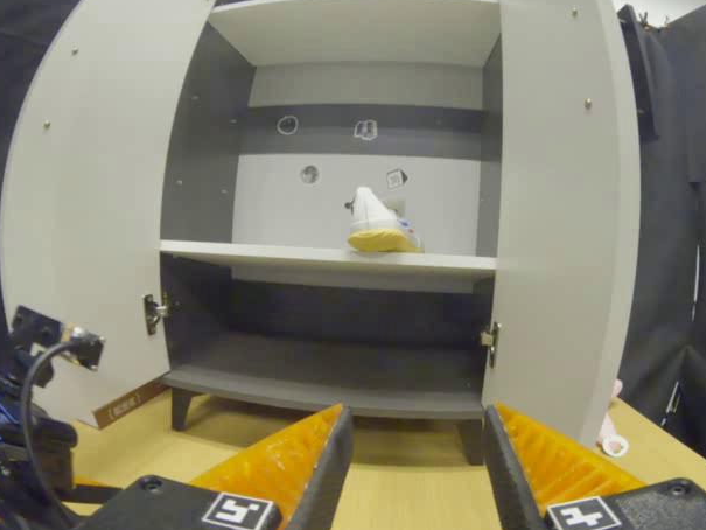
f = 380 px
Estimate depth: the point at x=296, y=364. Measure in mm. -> Roughly 558 mm.
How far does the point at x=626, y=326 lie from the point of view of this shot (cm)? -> Roughly 16.5 cm.
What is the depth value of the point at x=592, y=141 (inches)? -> Roughly 7.4 in.
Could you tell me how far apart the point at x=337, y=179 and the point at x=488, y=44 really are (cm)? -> Roughly 41.4 cm.
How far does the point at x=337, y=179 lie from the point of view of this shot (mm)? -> Roughly 717 mm.
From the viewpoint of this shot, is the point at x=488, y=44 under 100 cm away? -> Yep.
